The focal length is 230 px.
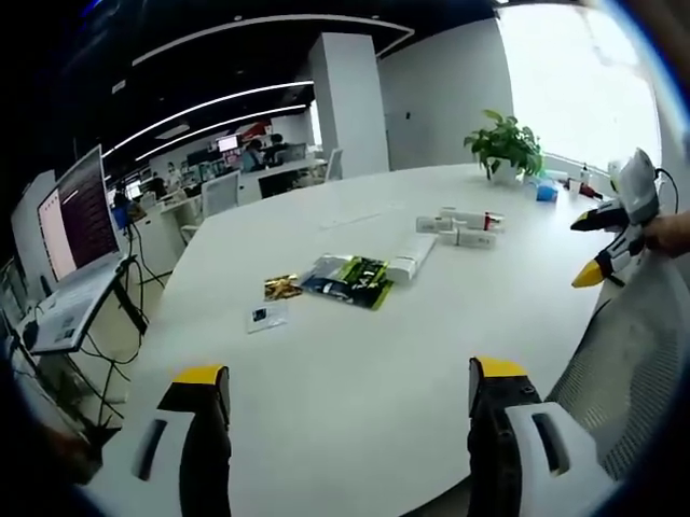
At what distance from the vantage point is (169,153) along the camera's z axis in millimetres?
4037

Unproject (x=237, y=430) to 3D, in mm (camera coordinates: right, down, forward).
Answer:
(-116, 180, 165)

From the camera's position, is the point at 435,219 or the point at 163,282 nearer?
the point at 435,219

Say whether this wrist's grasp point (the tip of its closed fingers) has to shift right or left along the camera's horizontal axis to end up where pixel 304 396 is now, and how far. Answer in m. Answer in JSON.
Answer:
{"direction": "left", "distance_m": 0.044}

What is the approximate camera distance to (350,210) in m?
0.692

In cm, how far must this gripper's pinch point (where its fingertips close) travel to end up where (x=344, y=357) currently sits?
14.1

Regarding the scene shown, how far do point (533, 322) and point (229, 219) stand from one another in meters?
1.013

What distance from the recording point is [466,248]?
419 millimetres

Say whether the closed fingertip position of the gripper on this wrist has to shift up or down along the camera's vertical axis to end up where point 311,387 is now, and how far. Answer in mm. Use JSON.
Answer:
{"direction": "down", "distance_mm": 89}

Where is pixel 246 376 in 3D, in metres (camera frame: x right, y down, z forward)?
(-0.125, 0.144, 0.230)

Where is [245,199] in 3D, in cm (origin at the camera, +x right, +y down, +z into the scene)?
(-106.2, -59.8, 210.9)

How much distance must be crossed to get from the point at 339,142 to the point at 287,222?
2.509 metres

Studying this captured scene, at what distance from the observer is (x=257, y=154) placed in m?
3.298

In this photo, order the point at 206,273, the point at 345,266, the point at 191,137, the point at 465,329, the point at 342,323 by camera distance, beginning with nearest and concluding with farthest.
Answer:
the point at 465,329
the point at 342,323
the point at 345,266
the point at 206,273
the point at 191,137

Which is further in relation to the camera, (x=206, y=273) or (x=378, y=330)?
(x=206, y=273)

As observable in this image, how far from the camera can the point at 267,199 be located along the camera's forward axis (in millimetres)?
1022

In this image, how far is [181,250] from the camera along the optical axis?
2.131 m

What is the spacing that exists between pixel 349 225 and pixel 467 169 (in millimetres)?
1050

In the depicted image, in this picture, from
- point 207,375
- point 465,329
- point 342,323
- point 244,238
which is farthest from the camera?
point 244,238

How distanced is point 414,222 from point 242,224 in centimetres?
57.8

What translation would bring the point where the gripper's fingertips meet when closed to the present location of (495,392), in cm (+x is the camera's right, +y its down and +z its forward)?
(6.0, 0.2, -6.1)

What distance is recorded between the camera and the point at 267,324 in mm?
307

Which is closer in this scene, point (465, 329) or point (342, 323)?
point (465, 329)

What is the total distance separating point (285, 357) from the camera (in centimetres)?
25.5

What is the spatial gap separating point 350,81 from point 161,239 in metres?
3.095

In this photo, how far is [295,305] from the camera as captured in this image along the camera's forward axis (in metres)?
0.340

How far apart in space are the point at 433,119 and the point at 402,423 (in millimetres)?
3464
